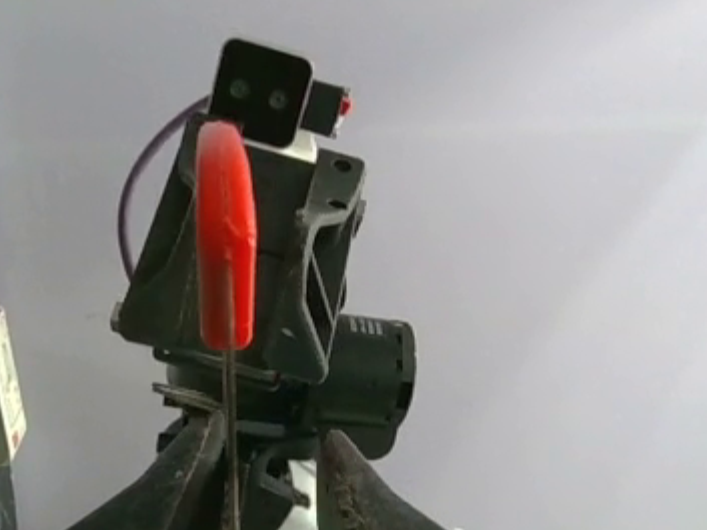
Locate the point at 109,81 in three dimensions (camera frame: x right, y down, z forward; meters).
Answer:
(-0.234, -0.176, 0.750)

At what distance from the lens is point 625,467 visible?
0.81 metres

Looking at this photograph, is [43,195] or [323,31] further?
[323,31]

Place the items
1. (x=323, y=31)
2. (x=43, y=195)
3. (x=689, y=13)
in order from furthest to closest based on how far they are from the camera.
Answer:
(x=689, y=13) → (x=323, y=31) → (x=43, y=195)

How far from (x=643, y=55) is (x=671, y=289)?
0.771 ft

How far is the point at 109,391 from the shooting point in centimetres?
73.6

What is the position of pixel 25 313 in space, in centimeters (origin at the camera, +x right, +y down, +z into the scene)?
(-31.5, 4.5, 72.6)

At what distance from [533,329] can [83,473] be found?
46.7 centimetres

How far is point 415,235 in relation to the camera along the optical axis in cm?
78.7

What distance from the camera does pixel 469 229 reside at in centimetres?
79.5

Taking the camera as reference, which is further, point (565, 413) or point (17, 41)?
point (565, 413)

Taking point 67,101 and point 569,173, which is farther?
point 569,173

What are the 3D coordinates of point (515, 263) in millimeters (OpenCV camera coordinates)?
(159, 0, 800)

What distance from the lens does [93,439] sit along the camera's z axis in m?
0.73

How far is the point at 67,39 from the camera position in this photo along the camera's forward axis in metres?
0.75

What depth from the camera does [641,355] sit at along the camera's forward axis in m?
0.81

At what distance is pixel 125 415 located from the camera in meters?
0.74

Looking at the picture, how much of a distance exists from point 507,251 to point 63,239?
0.43m

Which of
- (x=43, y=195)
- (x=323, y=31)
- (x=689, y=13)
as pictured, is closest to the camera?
(x=43, y=195)

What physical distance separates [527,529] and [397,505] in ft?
2.48

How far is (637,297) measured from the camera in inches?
32.11

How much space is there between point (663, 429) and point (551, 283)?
190mm

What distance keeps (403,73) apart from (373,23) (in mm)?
57
